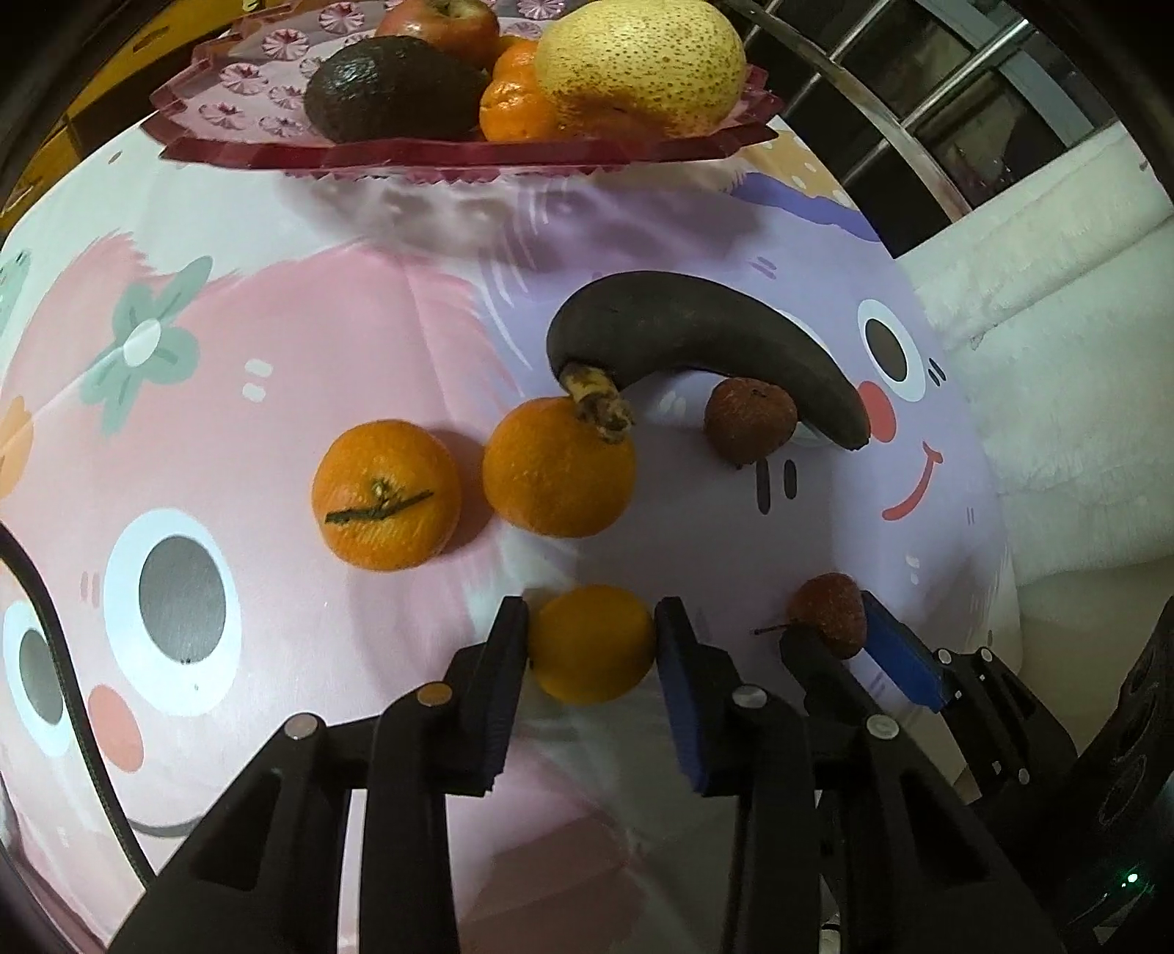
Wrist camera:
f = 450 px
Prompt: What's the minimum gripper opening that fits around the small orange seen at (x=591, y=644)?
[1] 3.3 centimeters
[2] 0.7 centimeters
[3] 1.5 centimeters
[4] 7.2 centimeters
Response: 1

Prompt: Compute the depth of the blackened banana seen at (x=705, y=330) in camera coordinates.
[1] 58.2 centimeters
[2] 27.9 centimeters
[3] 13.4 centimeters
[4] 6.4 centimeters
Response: 3

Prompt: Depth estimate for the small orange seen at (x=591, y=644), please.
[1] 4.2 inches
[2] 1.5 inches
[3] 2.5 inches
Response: 1

